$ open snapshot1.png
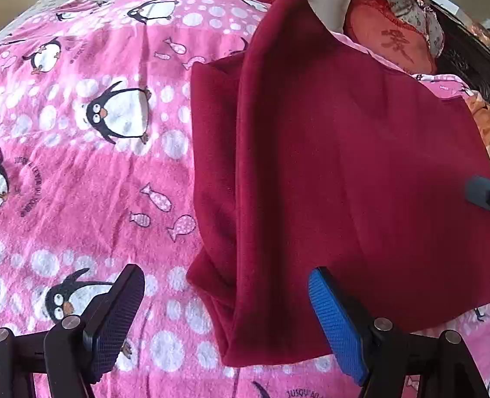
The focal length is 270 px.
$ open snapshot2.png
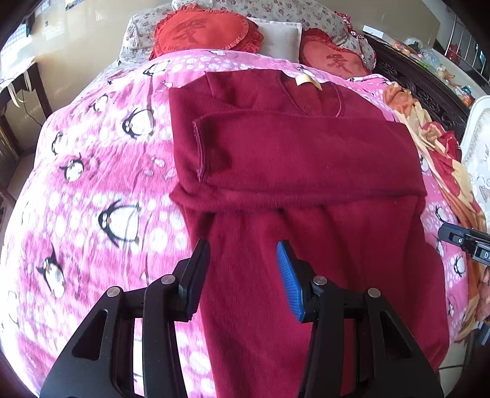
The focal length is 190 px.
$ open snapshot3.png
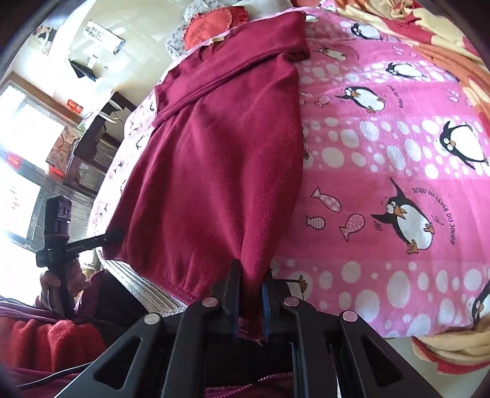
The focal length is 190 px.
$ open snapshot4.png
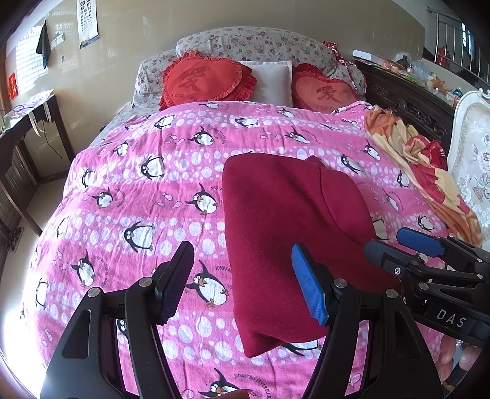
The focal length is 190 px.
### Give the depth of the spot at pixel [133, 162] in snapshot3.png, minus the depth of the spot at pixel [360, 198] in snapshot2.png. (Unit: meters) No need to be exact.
0.21

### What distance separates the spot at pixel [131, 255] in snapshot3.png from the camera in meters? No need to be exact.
0.21

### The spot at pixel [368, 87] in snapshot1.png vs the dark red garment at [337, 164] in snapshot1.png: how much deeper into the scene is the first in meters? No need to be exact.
0.04

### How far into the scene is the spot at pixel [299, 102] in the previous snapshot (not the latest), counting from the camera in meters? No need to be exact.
0.17

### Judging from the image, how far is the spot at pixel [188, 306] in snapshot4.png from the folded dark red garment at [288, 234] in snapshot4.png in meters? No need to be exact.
0.15

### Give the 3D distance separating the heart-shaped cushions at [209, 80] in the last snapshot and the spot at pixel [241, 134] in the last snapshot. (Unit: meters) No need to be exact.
0.47

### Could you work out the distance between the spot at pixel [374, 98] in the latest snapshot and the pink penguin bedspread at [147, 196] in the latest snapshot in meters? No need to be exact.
1.47

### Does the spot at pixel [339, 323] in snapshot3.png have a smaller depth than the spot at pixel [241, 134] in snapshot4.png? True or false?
true

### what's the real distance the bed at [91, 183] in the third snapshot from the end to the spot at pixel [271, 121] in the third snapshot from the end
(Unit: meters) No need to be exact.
0.23

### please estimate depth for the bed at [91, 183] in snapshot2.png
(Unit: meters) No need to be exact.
0.17

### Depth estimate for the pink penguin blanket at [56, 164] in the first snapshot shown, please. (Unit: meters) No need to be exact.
0.15

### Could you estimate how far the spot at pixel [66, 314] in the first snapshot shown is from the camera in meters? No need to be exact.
0.11

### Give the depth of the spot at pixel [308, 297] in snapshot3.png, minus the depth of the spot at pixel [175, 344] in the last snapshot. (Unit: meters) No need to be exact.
-0.05

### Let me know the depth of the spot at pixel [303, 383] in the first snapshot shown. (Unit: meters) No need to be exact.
0.14

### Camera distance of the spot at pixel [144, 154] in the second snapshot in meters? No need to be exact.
0.21

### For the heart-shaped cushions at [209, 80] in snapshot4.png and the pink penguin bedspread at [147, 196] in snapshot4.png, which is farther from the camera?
heart-shaped cushions

